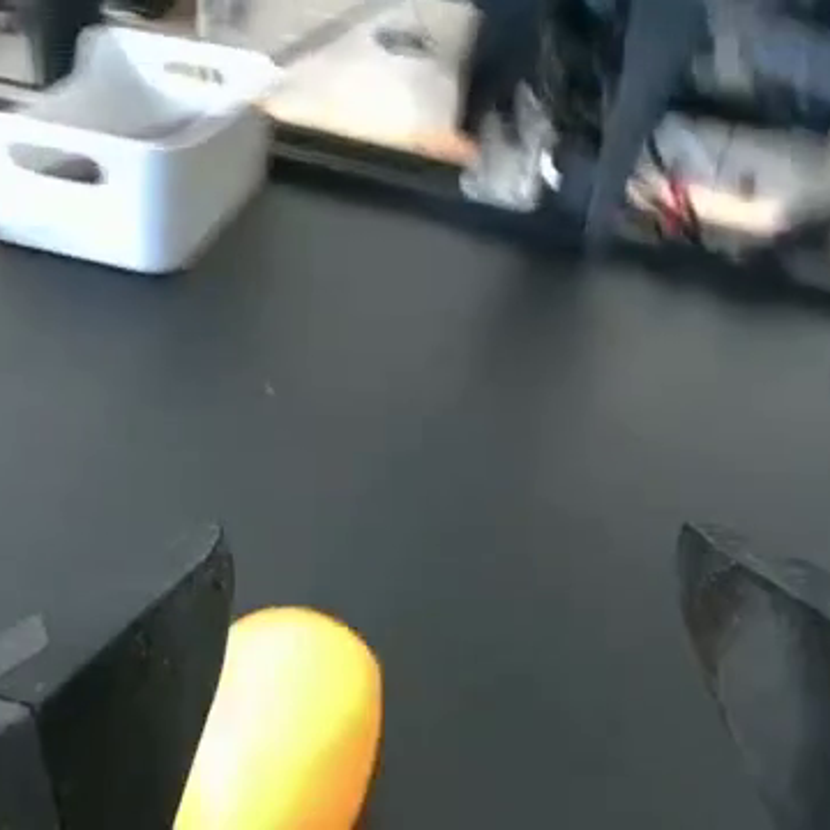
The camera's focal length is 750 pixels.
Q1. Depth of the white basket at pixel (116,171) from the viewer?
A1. about 40.3 cm

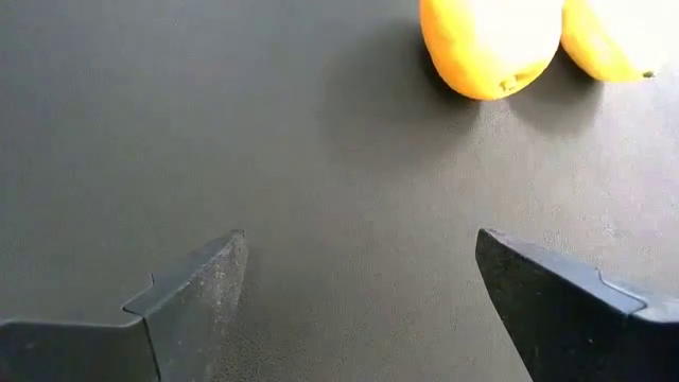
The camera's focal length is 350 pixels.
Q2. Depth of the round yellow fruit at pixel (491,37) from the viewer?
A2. about 14.4 cm

